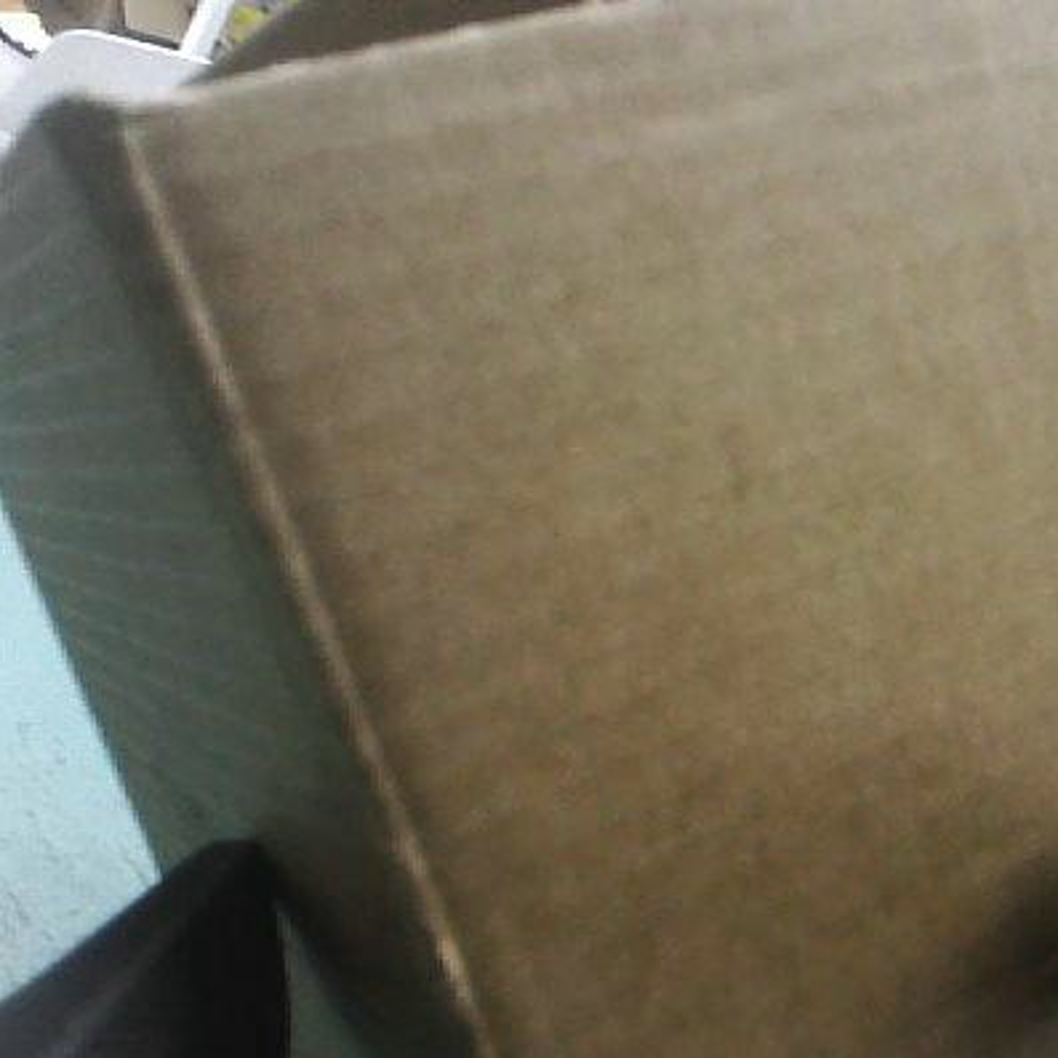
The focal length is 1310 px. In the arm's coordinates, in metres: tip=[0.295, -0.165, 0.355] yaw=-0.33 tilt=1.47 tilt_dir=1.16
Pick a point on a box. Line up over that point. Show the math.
Box: at (736, 534)
Where the gripper would land: (689, 919)
Error right in the picture ≈ -0.021 m (measured parallel to the ground, though from here the point appears right of the landing spot)
Error up in the picture ≈ -0.002 m
Picture right, in the arm's axes = (cos(yaw), sin(yaw)) = (cos(-0.33), sin(-0.33)) = (0.946, -0.324)
Picture up, in the arm's axes = (-sin(yaw), cos(yaw)) = (0.324, 0.946)
Move = error right * picture right + error up * picture up = -0.021 * (0.946, -0.324) + (-0.002) * (0.324, 0.946) = (-0.021, 0.005) m
Goal = tip + move = (0.295, -0.165) + (-0.021, 0.005) = (0.274, -0.160) m
Distance to move = sqrt((-0.021)^2 + 0.005^2) = 0.022 m
Lined up to begin with (within 0.02 m)? 0.022 >= 0.02, so no
